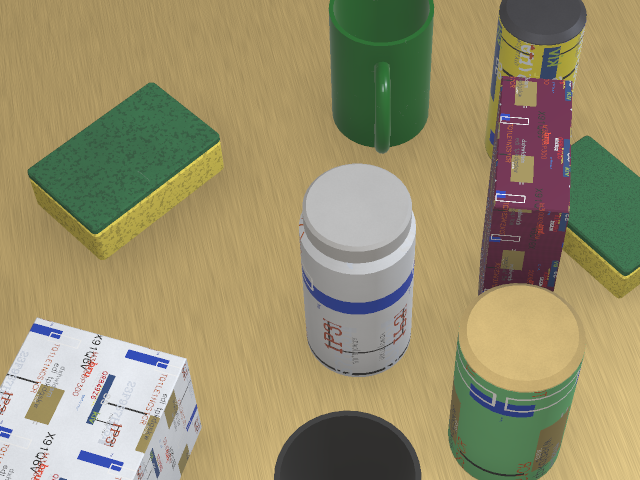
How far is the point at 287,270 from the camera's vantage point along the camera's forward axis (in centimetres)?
87.1

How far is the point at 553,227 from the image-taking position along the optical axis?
0.69m

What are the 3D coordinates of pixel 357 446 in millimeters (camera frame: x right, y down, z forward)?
(20, 111, 722)

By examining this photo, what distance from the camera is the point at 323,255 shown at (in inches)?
28.70

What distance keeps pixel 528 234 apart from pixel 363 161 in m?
0.24

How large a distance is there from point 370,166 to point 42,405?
22.1cm

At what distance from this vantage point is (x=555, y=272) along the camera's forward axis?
0.72 meters

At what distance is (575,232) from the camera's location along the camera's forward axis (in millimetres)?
846

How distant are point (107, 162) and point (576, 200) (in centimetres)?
30.5

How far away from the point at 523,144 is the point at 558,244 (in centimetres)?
5.6

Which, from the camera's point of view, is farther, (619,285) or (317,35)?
(317,35)

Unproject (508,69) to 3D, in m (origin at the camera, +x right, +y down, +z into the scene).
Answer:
(0.117, -0.106, 0.833)

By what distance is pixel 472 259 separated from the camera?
2.859 ft

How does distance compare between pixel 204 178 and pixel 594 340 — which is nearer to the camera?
pixel 594 340

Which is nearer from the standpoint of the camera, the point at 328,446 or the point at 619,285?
the point at 328,446

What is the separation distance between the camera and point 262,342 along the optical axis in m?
0.84

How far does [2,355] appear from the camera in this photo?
0.84m
